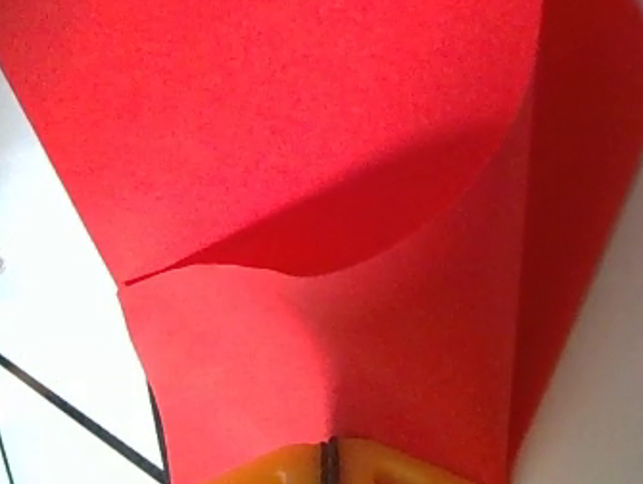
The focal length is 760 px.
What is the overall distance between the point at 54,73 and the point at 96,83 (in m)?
0.013

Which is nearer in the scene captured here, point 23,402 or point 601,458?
point 601,458

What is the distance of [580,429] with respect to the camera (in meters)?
0.069

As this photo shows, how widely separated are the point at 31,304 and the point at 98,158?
0.062 metres

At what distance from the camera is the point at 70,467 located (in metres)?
0.179

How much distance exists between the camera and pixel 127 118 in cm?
10.5

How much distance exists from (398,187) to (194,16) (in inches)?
1.31

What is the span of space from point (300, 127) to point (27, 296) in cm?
10.7

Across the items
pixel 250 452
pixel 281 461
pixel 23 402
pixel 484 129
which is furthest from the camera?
pixel 23 402

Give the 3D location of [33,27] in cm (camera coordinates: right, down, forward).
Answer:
(-4.5, -3.3, 11.5)

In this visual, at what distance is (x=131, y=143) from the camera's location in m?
0.107

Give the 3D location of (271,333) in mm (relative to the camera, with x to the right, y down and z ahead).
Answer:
(-6, 11, 96)

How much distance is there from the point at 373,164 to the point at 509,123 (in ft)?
0.055

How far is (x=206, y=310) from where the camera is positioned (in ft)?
0.346

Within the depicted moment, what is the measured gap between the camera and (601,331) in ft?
0.209

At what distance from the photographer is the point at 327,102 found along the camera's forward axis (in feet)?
0.249

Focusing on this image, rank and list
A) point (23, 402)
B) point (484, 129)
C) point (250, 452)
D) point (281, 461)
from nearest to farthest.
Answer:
point (484, 129) → point (281, 461) → point (250, 452) → point (23, 402)

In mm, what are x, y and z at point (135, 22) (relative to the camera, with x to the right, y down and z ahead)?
(-24, -28, 95)

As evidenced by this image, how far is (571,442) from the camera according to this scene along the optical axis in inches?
2.75

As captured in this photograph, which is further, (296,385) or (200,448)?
(200,448)

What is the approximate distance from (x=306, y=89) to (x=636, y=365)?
0.041 metres

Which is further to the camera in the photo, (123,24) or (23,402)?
(23,402)

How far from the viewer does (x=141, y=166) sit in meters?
0.107
